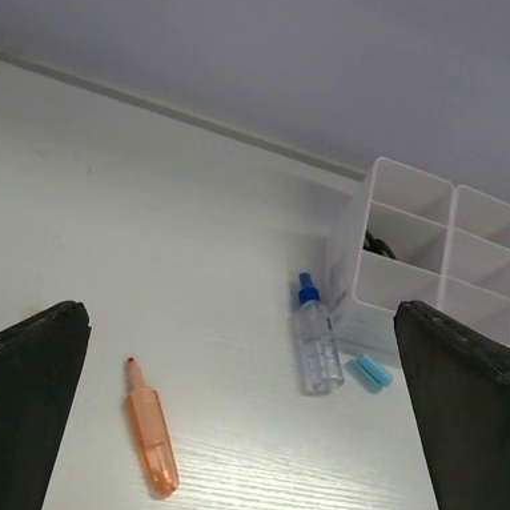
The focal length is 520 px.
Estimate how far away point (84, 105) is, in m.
0.621
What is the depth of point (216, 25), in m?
0.622
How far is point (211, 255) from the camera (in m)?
0.557
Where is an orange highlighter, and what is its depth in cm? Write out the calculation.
Position in the image: (143, 400)
Edges: (132, 358), (167, 495)
Span in the image = sqrt((167 - 132)**2 + (495 - 358)**2) = 141 px
Actual span ~ 11.4 cm
Distance = focal length * actual span / span in the image = 520 * 11.4 / 141 = 42.0 cm
